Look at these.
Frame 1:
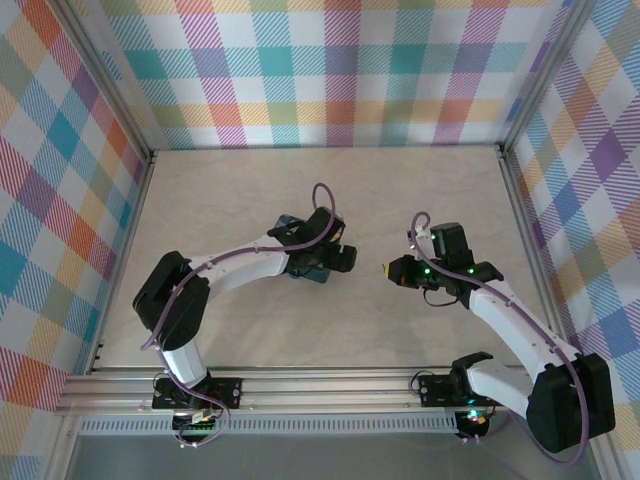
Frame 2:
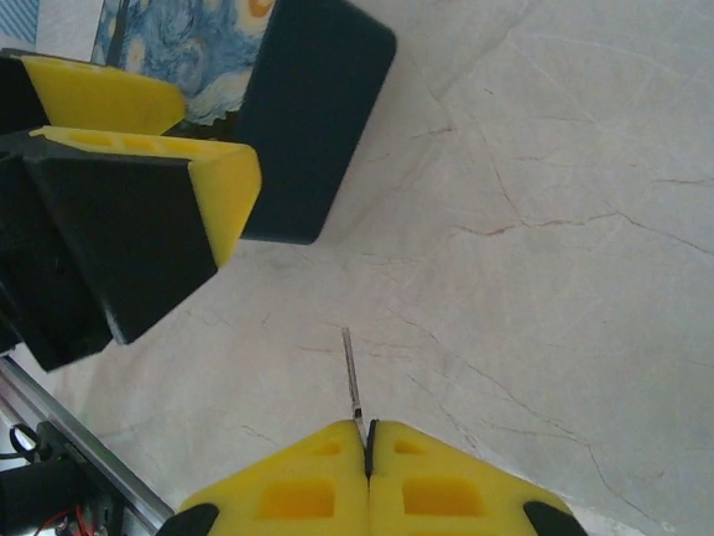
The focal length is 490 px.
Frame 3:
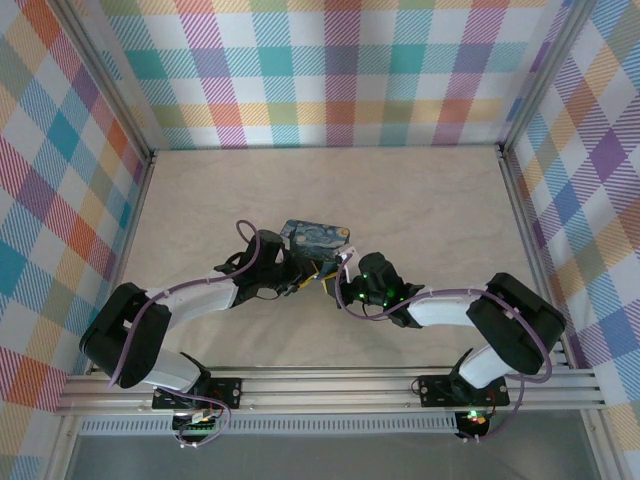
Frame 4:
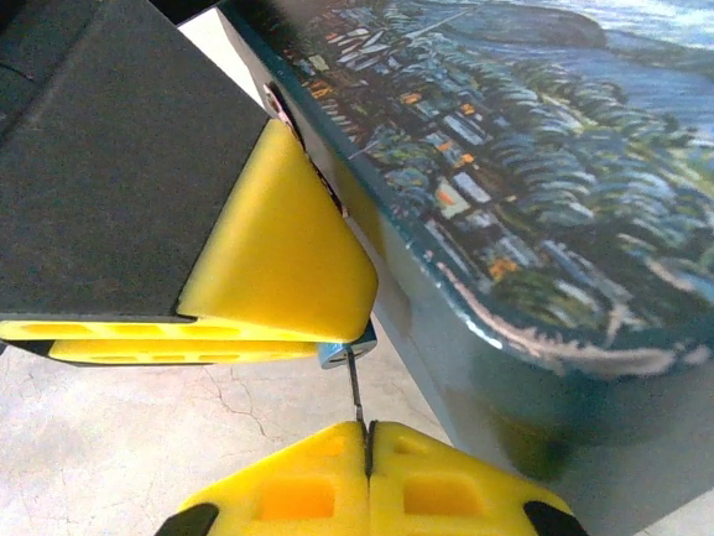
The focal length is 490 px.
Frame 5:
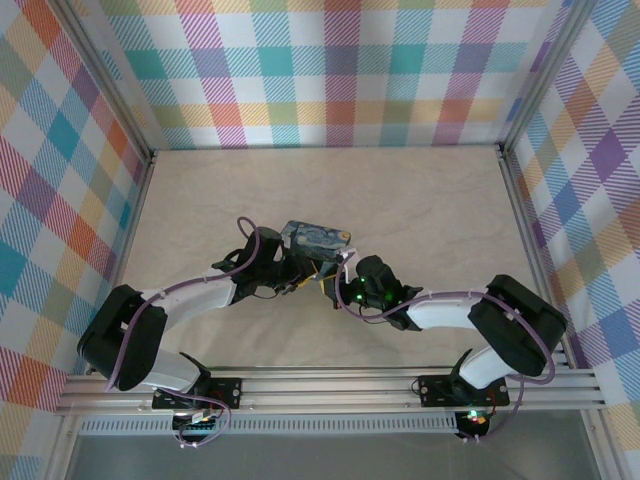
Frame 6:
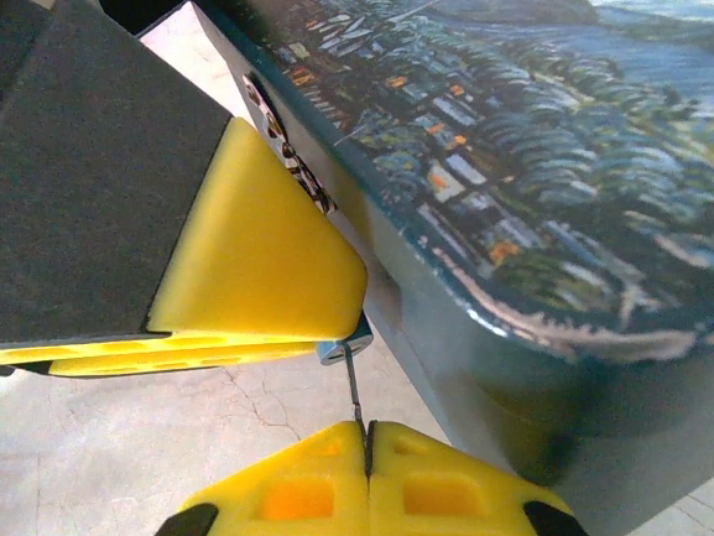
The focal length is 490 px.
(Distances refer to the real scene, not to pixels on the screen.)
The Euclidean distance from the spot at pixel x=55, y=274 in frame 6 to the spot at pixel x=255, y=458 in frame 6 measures 155 mm.
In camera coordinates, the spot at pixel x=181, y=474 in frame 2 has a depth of 361 mm.
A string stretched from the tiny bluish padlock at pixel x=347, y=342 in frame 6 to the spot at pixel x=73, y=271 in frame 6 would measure 50 mm.
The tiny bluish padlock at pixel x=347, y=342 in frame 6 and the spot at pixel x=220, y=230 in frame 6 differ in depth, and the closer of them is the spot at pixel x=220, y=230 in frame 6.
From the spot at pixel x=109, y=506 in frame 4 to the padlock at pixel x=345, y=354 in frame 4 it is 167 mm.
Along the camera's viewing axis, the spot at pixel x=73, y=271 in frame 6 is 62 mm out.
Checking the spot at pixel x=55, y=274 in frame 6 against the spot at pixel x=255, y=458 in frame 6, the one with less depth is the spot at pixel x=55, y=274 in frame 6.
